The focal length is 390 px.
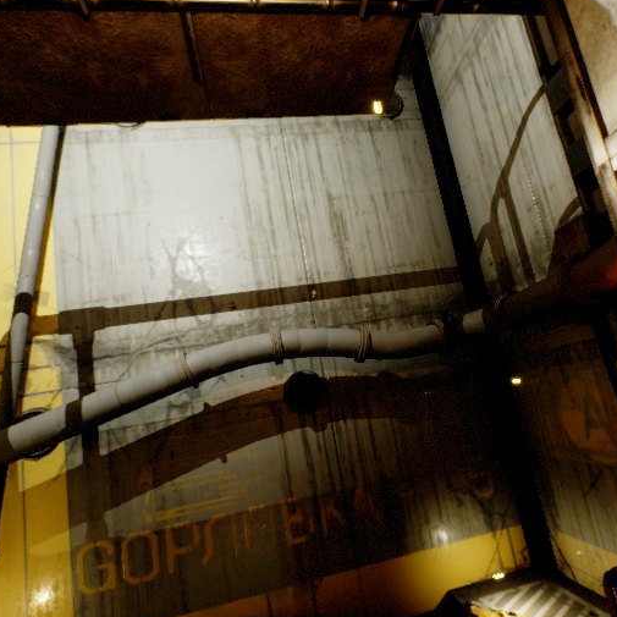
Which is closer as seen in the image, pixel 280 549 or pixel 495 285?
pixel 280 549

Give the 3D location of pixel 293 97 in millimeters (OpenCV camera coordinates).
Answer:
(-131, -2240, 4362)

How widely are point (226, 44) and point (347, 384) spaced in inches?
225

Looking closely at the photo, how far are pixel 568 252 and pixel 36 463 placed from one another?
30.1ft

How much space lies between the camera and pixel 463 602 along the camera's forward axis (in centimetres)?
617

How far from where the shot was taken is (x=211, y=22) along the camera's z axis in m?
3.49

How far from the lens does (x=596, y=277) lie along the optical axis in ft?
14.6

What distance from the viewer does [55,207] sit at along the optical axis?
8093mm

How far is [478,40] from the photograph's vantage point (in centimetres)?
742

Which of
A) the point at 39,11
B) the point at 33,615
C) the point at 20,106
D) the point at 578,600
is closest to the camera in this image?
the point at 39,11

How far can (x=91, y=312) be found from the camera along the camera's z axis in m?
7.61

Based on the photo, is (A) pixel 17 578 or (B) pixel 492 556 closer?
(A) pixel 17 578

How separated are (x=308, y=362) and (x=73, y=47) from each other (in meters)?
5.62

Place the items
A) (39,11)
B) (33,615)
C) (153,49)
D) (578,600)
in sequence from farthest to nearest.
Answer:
1. (33,615)
2. (578,600)
3. (153,49)
4. (39,11)

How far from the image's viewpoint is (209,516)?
6.82 meters

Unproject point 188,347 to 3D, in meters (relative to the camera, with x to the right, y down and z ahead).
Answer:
(-2.24, 0.77, 7.58)

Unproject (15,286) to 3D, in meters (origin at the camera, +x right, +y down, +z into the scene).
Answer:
(-5.31, -0.36, 7.61)

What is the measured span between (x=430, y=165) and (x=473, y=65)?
6.81 ft

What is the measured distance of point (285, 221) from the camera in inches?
333

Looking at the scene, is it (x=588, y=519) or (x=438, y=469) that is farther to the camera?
(x=438, y=469)

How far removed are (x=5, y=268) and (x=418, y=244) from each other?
26.5 feet

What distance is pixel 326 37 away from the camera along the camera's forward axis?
374 centimetres

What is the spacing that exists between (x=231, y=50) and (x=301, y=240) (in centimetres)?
475
